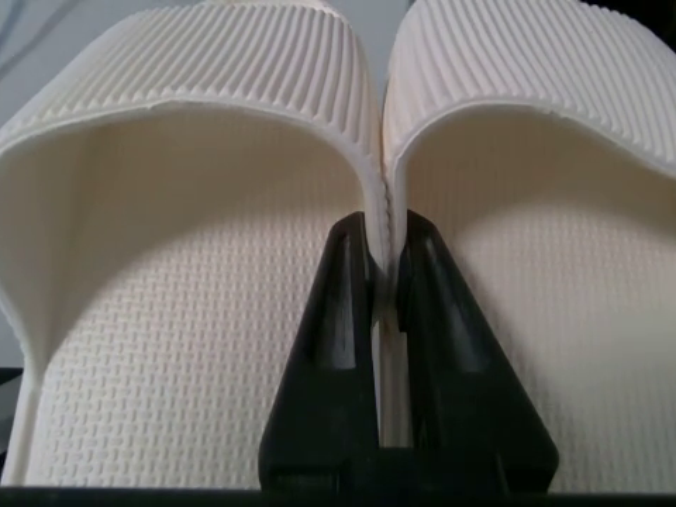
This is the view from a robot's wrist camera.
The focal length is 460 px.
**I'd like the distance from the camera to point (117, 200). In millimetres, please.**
203 mm

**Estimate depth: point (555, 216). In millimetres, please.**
188 mm

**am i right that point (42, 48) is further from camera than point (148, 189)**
yes

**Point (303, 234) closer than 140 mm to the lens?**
no

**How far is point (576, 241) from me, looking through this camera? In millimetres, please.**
187 mm

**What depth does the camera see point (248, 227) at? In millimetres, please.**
208 mm

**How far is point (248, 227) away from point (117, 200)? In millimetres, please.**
58 mm

